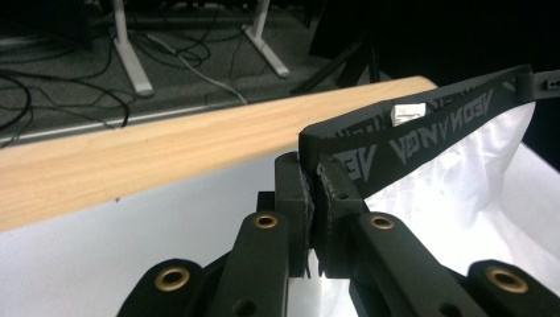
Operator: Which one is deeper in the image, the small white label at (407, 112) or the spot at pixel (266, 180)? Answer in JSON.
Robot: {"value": "spot at pixel (266, 180)"}
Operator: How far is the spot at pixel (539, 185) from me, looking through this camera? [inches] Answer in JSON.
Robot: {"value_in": 16.7}
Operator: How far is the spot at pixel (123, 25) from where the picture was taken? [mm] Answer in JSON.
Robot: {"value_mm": 1350}
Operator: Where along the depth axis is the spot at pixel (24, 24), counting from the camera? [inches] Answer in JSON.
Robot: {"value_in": 45.6}
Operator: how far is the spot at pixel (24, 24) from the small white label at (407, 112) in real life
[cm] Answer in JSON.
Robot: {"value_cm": 155.8}
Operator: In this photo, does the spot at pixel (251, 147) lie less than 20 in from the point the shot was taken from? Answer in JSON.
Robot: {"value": true}
